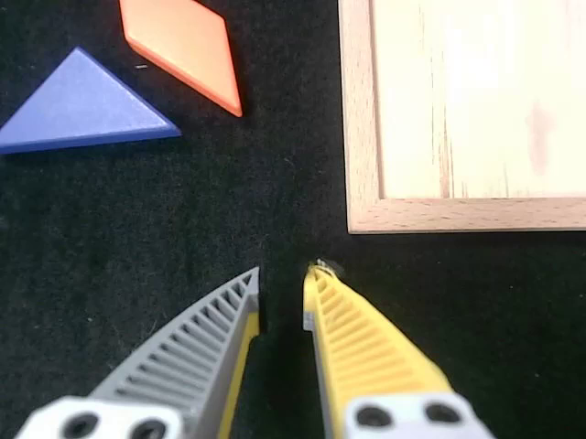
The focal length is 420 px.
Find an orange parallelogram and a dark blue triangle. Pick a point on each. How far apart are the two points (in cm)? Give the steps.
Orange parallelogram: at (178, 34), depth ≈ 14.1 cm
Dark blue triangle: at (82, 107), depth ≈ 13.9 cm
Difference across the image ≈ 4.0 cm
Depth difference = 14.1 − 13.9 = 0.2 cm
Distance = √(difference across the image² + depth difference²) = √(4.0² + 0.2²) = 4.0 cm
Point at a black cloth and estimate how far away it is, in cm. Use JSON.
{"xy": [119, 233], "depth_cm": 14.2}
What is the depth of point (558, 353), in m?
0.131
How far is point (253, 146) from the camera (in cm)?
14.4
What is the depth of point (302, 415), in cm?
13.2
